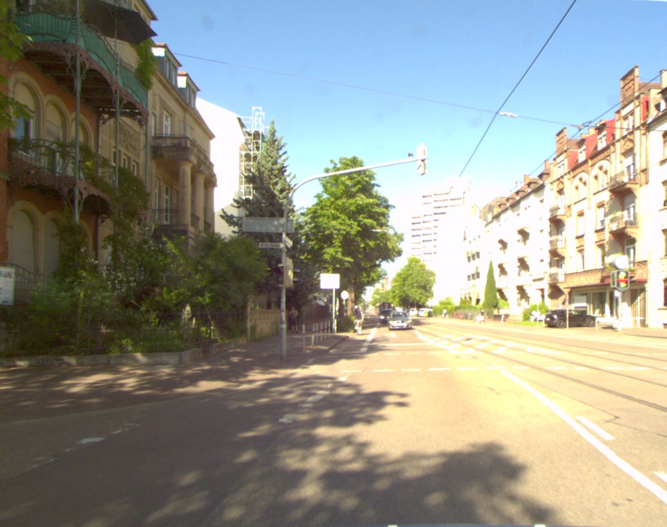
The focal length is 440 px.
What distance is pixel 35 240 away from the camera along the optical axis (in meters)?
15.8

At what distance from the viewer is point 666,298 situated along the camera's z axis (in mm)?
27689

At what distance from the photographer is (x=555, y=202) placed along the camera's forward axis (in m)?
45.4

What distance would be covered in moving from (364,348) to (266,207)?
12752 mm

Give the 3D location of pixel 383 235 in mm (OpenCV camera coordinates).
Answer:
(5071, -2519, 41370)

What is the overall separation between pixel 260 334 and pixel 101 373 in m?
9.81

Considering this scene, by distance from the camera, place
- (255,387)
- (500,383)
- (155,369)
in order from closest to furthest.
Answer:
(500,383)
(255,387)
(155,369)

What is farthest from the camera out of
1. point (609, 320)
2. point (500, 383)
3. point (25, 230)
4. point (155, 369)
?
point (609, 320)

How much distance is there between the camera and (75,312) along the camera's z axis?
12.1 metres

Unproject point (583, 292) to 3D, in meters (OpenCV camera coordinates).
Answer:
(24.73, 2.77, 39.66)

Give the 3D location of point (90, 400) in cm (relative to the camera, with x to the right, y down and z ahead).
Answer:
(-423, 248, 823)

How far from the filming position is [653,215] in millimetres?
29299

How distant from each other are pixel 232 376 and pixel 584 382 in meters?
8.13

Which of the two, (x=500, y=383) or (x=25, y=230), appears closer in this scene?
(x=500, y=383)

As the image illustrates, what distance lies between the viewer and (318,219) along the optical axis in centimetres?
3323

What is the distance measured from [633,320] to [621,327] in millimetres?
7157

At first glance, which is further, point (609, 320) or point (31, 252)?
point (609, 320)

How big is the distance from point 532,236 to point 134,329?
48072 mm

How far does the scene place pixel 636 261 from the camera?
30.9 meters

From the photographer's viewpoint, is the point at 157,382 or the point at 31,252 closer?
the point at 157,382

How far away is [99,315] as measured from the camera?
12.1m

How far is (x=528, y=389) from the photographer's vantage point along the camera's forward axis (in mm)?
7981

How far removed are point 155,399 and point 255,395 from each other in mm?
1797
